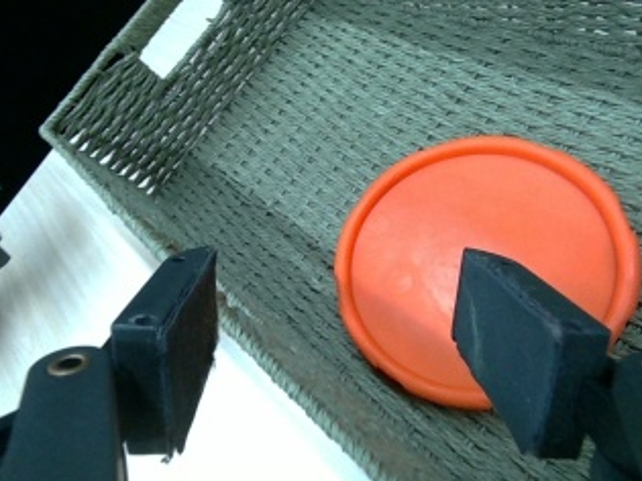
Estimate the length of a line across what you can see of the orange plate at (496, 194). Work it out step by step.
Physical size ~ 14.9 cm
Edge pixels: (350, 334), (613, 194)
Apparent size = sqrt((613 - 350)**2 + (334 - 194)**2) = 298 px
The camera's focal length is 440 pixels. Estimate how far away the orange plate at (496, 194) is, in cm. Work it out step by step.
Distance = focal length * physical size / apparent size = 440 * 14.9 / 298 = 22.0 cm
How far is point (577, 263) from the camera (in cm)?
21.6
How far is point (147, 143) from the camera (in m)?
0.371
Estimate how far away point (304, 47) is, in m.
0.390
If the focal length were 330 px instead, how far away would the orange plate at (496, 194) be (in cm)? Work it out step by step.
Distance = focal length * physical size / apparent size = 330 * 14.9 / 298 = 16.5 cm
